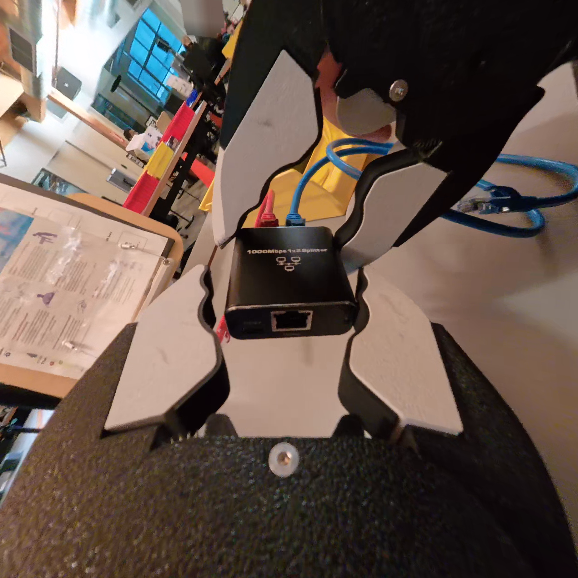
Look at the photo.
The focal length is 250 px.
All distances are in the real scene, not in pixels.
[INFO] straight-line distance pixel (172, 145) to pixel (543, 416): 96 in.
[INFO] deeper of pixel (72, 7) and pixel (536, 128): Pixel (72, 7).
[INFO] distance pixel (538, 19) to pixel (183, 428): 6 in.
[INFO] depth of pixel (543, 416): 6 in.
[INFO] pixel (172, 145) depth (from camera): 78 in.
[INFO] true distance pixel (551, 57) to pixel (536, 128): 8 in.
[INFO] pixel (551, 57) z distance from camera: 3 in.
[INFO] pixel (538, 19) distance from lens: 3 in.
